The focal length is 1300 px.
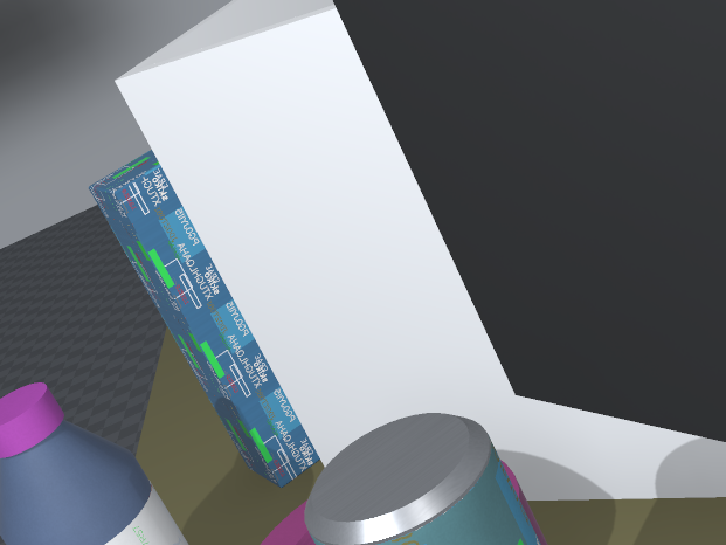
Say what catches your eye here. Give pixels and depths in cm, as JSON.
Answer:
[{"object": "bottle", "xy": [97, 533], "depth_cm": 48.4}]

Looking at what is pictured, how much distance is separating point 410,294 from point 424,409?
2.32 inches

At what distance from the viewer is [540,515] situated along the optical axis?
52.7 centimetres

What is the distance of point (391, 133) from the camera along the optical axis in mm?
472

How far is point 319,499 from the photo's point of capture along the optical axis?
1.105ft

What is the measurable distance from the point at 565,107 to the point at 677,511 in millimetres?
237

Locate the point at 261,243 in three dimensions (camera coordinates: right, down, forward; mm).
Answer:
(-42, -12, 537)

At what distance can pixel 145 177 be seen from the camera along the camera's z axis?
1.941 feet

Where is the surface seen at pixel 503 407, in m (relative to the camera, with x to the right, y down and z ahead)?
(0.056, 0.054, 0.518)

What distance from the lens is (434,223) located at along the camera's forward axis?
48.4 cm

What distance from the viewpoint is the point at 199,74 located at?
503 millimetres

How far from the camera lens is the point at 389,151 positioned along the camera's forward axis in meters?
0.476

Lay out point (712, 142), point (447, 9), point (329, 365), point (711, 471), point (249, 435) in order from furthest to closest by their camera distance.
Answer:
point (249, 435) > point (329, 365) > point (711, 471) > point (447, 9) > point (712, 142)

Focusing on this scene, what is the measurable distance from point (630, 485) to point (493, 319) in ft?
0.506

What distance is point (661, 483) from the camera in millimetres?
498

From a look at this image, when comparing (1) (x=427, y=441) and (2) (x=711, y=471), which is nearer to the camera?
(1) (x=427, y=441)

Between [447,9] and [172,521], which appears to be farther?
[172,521]

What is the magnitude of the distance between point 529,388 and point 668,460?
0.400ft
